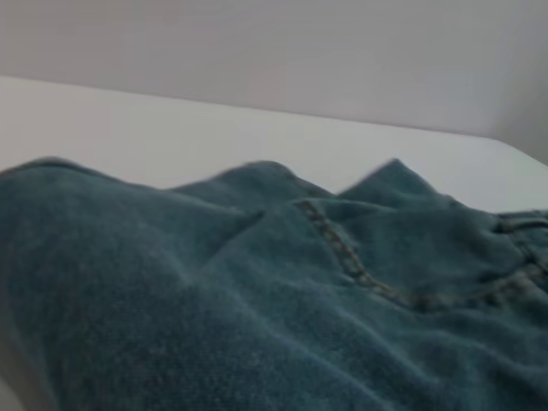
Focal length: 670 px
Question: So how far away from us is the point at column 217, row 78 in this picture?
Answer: About 470 millimeters

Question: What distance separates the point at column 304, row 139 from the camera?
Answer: About 481 millimeters

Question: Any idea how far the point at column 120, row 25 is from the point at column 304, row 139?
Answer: About 150 millimeters

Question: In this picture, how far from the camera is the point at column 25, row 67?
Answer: About 384 millimeters

